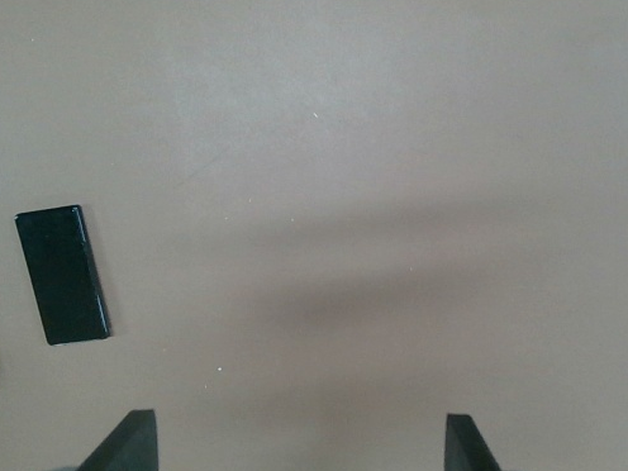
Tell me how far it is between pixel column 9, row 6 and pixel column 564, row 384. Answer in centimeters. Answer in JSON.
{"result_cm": 75.2}
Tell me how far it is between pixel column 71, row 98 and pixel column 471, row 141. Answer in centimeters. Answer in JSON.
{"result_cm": 43.7}
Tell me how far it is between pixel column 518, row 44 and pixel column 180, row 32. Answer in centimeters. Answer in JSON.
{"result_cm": 35.9}
